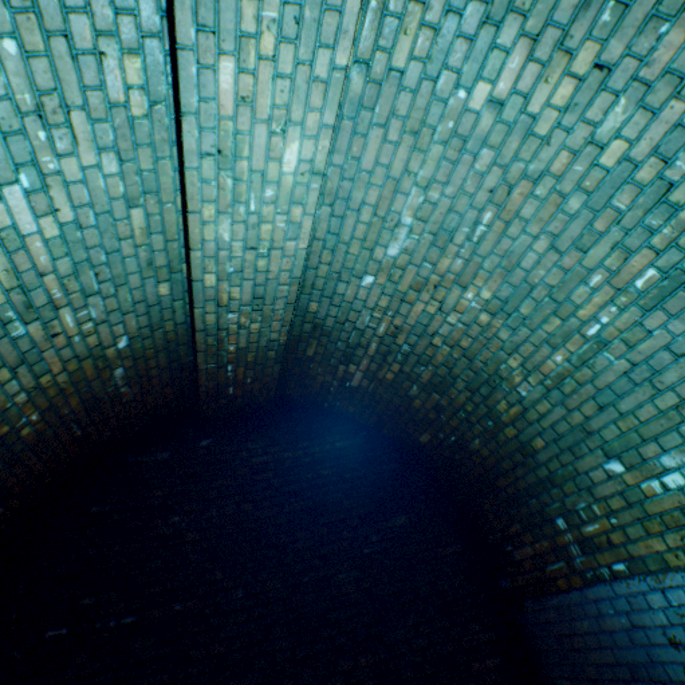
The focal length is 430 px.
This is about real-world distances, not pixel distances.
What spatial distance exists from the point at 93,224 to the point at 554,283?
112 inches

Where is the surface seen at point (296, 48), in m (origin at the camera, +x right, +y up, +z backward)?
(-0.22, 1.39, -1.92)

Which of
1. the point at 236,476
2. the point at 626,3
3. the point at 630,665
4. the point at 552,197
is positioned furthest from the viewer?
the point at 236,476

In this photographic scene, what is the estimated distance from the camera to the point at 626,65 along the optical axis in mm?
1898

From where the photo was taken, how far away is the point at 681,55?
5.87 feet

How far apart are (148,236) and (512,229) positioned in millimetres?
2328

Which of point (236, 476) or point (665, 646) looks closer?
point (665, 646)

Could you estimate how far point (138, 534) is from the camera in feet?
13.5

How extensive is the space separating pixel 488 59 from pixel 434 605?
14.7 ft

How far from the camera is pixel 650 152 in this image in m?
2.06

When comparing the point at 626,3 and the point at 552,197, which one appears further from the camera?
the point at 552,197

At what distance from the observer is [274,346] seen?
13.2ft

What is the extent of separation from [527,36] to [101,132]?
2.12 meters

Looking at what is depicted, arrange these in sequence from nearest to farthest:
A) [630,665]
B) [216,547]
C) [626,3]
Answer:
[626,3] → [630,665] → [216,547]

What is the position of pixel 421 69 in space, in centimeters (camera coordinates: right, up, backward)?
(41, 143, -215)

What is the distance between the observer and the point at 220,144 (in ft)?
7.30

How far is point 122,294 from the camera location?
2.96 meters

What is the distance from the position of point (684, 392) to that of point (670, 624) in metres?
1.48

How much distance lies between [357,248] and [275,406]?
2.66m

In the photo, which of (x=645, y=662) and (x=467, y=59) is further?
(x=645, y=662)

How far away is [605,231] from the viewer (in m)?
2.39

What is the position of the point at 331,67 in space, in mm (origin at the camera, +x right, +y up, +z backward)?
(-54, 1366, -2032)

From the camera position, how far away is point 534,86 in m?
2.10
